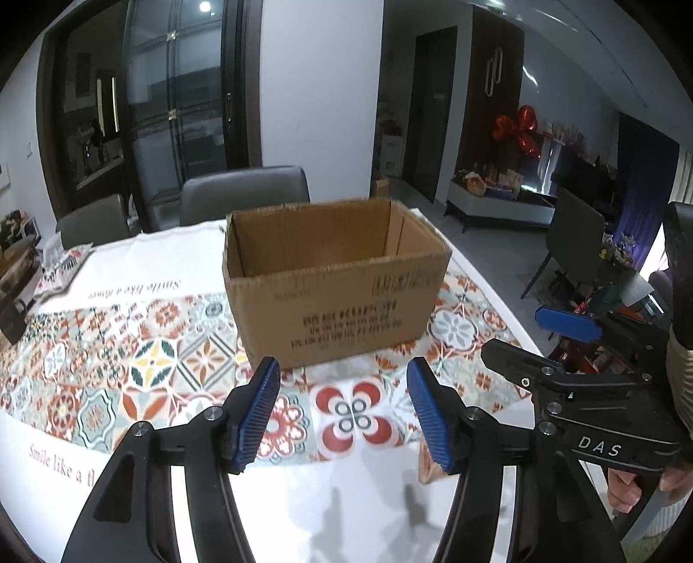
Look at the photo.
**farther from camera: the spot at x=534, y=266 or the spot at x=224, y=118?**
the spot at x=534, y=266

**farther from camera: the spot at x=213, y=171 or the spot at x=358, y=91?**
the spot at x=213, y=171

**farther from camera: the spot at x=263, y=270 or the spot at x=225, y=98?**
the spot at x=225, y=98

**If I'm looking through this camera, how far away is the spot at x=309, y=150? (in cm)**
121.7 cm

**what's the real distance the spot at x=225, y=98 to the spot at x=263, y=270
(in cm)**
124.1 cm

